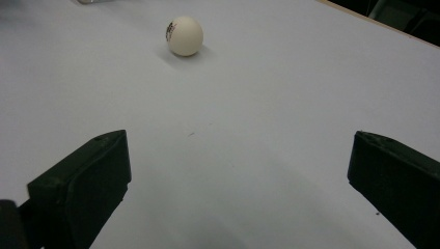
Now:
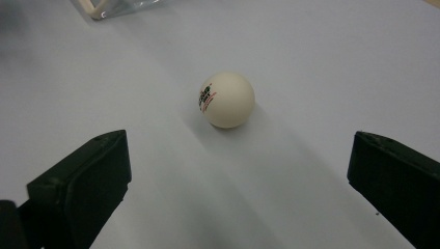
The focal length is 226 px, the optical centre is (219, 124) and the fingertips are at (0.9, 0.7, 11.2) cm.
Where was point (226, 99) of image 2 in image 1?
[184, 29]
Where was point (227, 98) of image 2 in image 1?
[185, 28]
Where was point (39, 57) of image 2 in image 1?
[40, 22]
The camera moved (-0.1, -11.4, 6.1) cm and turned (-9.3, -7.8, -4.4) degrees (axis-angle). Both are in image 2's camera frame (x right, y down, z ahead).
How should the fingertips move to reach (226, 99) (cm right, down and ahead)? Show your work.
Match in image 1: (184, 29)
Lens distortion: small
Corrected for the turn = (184, 29) rotated by (9.3, 7.8, 4.4) degrees = (223, -18)
Disparity in y = -18 - 99 = -117 px
Pixels from centre = -18 - 124 = -142 px
Depth = (focal length · move down - pixels from centre · move ahead) / disparity = (226 · (-11.4) - (-142) · 6.1) / (-117) = (-2576.4 - (-866.2)) / (-117) = -1710.2 / (-117) = 14.6 cm
Right of the camera = (x - centre x) · depth / focal length = (226 - 219) · 14.6 / 226 = 0.5 cm
Down from the camera = (y - centre y) · depth / focal length = (99 - 124) · 14.6 / 226 = -1.6 cm
Offset = (right, down, depth) - fingertips = (0.5, -1.6, 14.6) - (0.9, 0.7, 11.2) = (-0.4, -2.3, 3.4) cm
Between the fingers? no
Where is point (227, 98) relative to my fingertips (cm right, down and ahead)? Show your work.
Match in image 1: (185, 28)
Lens distortion: small
Corrected for the turn = (185, 28) rotated by (9.3, 7.8, 4.4) degrees = (224, -19)
Disparity in y = -19 - 98 = -117 px
Pixels from centre = -19 - 124 = -143 px
Depth = (focal length · move down - pixels from centre · move ahead) / disparity = (226 · (-11.4) - (-143) · 6.1) / (-117) = (-2576.4 - (-872.3)) / (-117) = -1704.1 / (-117) = 14.6 cm
Right of the camera = (x - centre x) · depth / focal length = (227 - 219) · 14.6 / 226 = 0.5 cm
Down from the camera = (y - centre y) · depth / focal length = (98 - 124) · 14.6 / 226 = -1.7 cm
Offset = (right, down, depth) - fingertips = (0.5, -1.7, 14.6) - (0.9, 0.7, 11.2) = (-0.4, -2.4, 3.4) cm
Between the fingers? no
